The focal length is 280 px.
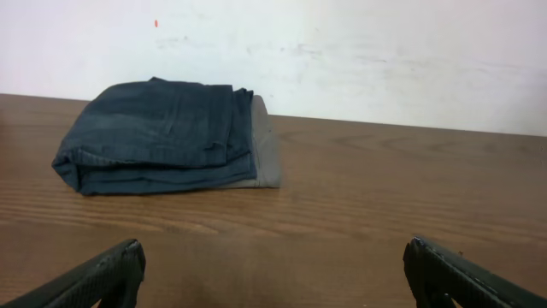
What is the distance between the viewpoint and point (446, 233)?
1.169ft

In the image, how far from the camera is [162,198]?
35.6cm

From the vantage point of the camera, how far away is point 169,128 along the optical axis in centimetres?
41.3

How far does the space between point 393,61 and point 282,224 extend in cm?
41.8

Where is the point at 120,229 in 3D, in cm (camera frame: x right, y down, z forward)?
(-17.2, 8.3, 30.5)

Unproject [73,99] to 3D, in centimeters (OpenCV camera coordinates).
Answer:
(-42.5, -11.5, 57.7)

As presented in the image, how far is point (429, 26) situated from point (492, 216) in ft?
1.174

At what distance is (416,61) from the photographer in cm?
55.7

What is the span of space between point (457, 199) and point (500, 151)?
0.272 meters

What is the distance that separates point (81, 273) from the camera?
0.067 meters

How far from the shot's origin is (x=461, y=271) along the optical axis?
0.069m

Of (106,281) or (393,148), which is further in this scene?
(393,148)

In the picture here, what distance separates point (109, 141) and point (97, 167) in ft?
0.113

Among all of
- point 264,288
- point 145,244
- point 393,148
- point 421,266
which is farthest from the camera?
point 393,148

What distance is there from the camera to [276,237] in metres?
0.321

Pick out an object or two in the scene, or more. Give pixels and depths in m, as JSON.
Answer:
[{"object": "white wall", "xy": [342, 51], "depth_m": 0.542}]

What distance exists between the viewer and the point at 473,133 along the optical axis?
653 millimetres

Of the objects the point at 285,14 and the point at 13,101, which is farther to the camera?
the point at 13,101
